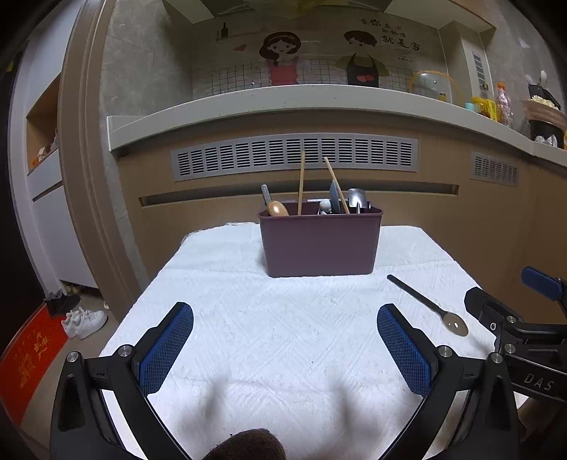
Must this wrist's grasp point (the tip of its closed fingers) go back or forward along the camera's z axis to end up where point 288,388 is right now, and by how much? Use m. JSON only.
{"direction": "forward", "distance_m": 0.047}

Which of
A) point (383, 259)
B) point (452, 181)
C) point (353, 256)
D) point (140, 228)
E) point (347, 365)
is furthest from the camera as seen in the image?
point (140, 228)

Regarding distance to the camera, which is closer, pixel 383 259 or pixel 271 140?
pixel 383 259

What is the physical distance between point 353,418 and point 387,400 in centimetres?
3.8

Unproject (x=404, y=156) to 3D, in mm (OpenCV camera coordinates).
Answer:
(278, -191, 423)

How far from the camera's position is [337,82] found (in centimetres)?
79.9

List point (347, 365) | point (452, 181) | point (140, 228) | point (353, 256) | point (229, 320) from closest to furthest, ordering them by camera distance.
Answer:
point (347, 365), point (229, 320), point (353, 256), point (452, 181), point (140, 228)

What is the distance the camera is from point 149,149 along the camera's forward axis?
44.9 cm

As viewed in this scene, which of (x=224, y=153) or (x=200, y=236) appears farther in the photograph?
(x=200, y=236)

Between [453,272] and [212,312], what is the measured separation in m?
0.410

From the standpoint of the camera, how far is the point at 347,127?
41.1 cm

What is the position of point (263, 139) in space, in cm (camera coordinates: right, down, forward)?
(-4.5, -21.5, 43.4)

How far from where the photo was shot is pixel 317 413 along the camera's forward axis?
0.149 metres

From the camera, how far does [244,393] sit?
0.562 ft

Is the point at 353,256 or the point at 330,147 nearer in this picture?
the point at 353,256

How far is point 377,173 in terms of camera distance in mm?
448

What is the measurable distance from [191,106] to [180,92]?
57.6cm

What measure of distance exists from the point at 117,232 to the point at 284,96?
0.543 m

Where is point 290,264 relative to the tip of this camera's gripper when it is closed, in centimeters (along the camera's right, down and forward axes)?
(1.0, 0.4, 20.6)

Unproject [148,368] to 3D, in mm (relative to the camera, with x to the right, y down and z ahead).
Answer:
(-52, 49, 60)

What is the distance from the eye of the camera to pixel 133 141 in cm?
41.6

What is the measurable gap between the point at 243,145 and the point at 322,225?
0.271 m

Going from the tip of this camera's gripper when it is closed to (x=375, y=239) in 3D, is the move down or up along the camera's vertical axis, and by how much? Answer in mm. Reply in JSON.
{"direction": "up", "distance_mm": 35}

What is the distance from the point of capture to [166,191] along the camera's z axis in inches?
19.45

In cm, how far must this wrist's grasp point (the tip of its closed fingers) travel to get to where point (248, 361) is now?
13.1

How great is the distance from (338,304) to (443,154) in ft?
1.494

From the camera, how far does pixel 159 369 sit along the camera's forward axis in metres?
0.067
